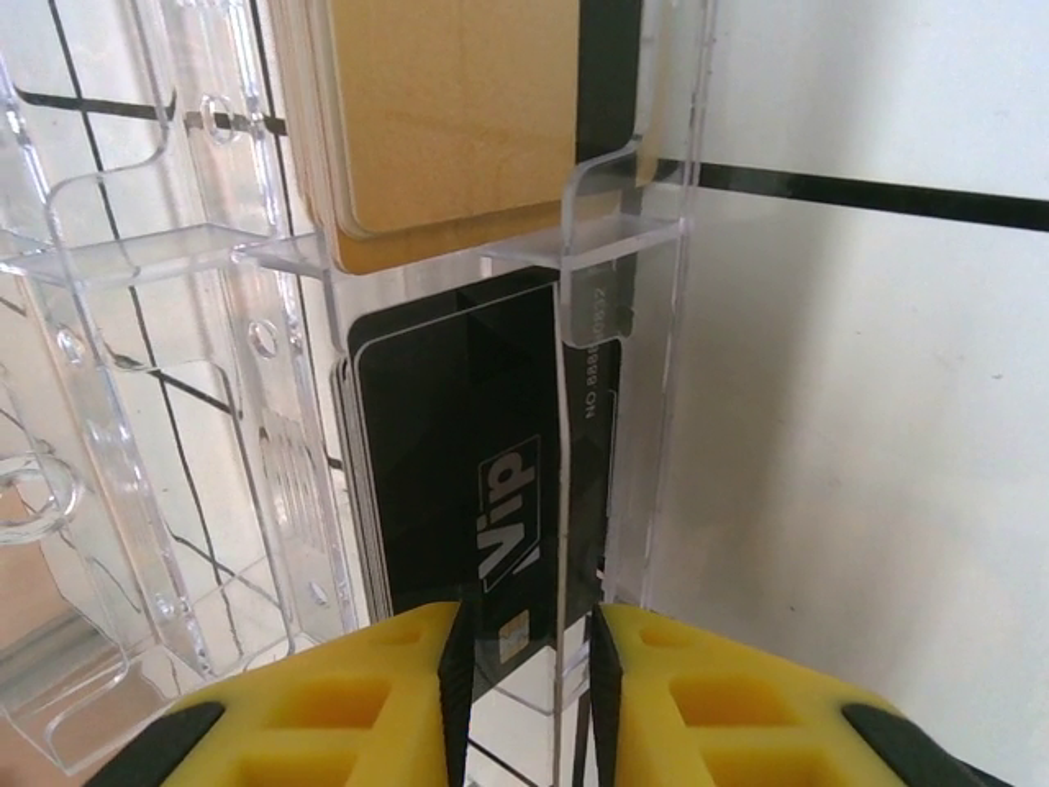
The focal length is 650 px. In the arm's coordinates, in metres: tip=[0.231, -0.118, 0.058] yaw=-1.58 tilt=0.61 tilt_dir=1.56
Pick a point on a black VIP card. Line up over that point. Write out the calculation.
Black VIP card: pixel (453, 376)
Spot straight below the gripper: (676, 474)
Gap right in the picture: about -0.020 m
Gap up in the picture: about 0.033 m
Picture right, in the arm's axes = (cos(yaw), sin(yaw)) = (cos(-1.58), sin(-1.58)) = (-0.009, -1.000)
Picture up, in the arm's axes = (-sin(yaw), cos(yaw)) = (1.000, -0.009)
Move = gap right * picture right + gap up * picture up = -0.020 * (-0.009, -1.000) + 0.033 * (1.000, -0.009) = (0.033, 0.020) m
Goal = tip + move = (0.231, -0.118) + (0.033, 0.020) = (0.264, -0.098) m
Distance to move = sqrt(0.033^2 + 0.020^2) = 0.039 m
Lined up before the move (within 0.02 m)? 0.039 >= 0.02, so no
